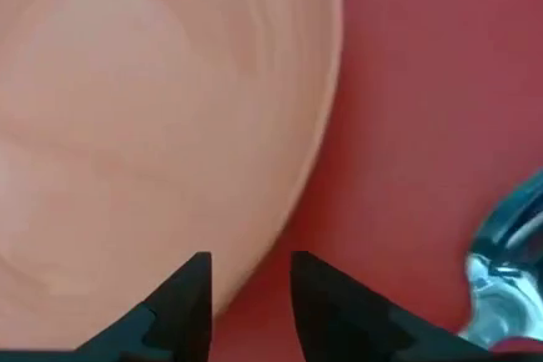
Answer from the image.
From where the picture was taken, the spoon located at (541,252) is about 0.108 meters away.
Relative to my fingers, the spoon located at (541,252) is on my right.
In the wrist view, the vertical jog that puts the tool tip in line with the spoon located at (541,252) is 0.004 meters up.
